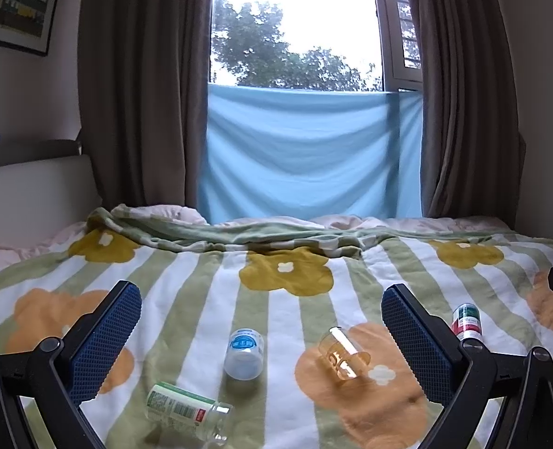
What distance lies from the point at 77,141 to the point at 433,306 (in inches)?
57.36

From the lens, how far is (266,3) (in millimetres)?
1112

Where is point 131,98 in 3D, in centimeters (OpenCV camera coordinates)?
(-59.7, -51.5, 99.3)

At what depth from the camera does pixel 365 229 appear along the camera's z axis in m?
0.985

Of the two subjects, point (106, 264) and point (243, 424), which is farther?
point (106, 264)

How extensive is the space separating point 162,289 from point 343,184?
0.985 m

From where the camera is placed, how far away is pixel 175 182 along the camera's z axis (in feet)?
3.624

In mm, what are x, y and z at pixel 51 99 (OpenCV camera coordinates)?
(-958, -513, 855)

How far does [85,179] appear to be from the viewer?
99.4cm

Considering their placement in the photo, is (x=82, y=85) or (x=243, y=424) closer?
(x=243, y=424)

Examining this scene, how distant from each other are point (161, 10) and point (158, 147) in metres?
0.604

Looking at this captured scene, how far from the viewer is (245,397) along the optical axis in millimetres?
374

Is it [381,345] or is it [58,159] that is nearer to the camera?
[381,345]

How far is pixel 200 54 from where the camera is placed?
0.993 meters

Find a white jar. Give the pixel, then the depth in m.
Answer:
[245, 353], 0.401 m

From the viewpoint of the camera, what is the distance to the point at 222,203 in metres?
1.343

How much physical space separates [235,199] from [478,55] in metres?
1.431

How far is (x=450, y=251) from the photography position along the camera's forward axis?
0.750 m
